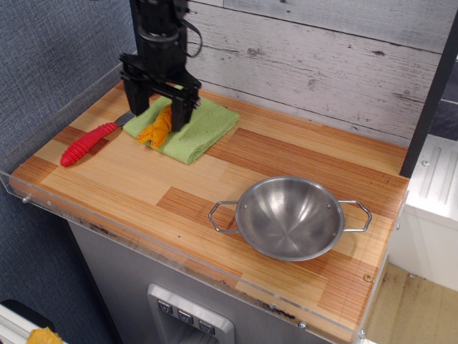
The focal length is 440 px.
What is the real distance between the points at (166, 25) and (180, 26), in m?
0.035
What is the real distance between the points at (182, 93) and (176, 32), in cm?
6.3
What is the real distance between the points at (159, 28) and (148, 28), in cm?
1.2
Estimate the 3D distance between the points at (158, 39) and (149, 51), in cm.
2.5
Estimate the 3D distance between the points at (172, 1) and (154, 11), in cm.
1.9
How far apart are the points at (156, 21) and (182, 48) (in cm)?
5.2
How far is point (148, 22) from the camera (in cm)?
42.5
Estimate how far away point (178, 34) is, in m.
0.451
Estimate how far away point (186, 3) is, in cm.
43.7
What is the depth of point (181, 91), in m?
0.467
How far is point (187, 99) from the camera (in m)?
0.469
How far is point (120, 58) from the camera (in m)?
0.480
